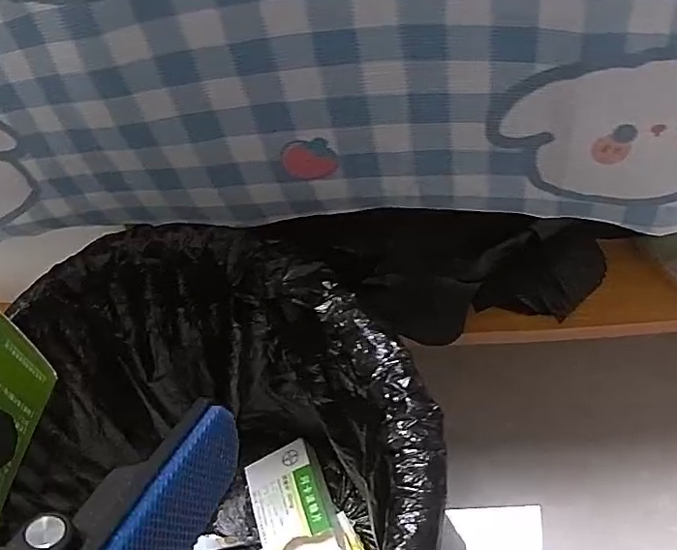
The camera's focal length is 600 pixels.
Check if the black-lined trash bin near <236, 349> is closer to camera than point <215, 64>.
No
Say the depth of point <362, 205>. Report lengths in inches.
Around 10.6 in
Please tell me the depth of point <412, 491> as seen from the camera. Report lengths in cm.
Around 23.0 cm
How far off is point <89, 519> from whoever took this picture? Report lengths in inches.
Around 3.2 in
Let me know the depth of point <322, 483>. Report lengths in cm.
Around 45.3 cm
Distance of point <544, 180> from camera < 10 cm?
No
